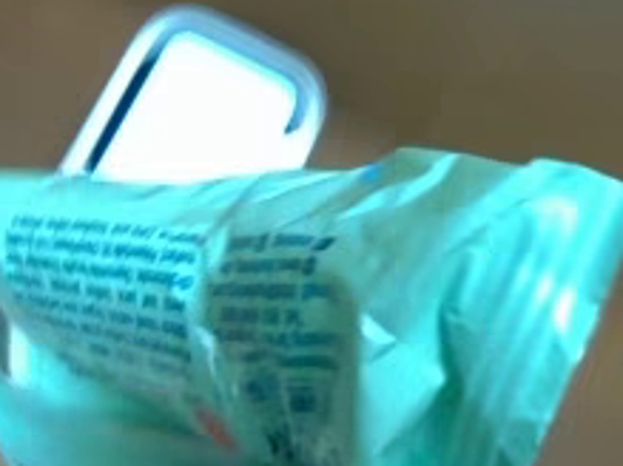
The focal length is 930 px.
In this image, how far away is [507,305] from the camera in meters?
0.078

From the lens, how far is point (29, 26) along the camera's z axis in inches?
19.00

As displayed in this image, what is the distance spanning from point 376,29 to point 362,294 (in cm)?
37.4

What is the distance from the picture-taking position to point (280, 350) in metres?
0.085

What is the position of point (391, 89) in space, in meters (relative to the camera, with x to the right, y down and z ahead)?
(0.041, -0.073, 0.464)

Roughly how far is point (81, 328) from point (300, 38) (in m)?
0.377

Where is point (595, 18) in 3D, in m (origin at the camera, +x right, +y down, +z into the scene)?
(0.116, -0.087, 0.363)

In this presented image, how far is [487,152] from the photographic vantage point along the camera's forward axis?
467 millimetres

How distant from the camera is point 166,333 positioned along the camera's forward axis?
0.320 feet

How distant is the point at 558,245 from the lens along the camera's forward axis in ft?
0.260

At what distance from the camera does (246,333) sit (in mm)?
88

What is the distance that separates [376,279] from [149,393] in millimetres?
39

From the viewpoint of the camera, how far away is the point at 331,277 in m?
0.079

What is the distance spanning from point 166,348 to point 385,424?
0.031 metres

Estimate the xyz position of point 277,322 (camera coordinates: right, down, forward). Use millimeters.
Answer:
(-3, 8, 85)

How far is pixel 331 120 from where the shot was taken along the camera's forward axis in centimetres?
50.3

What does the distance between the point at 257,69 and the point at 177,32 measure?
0.037 meters
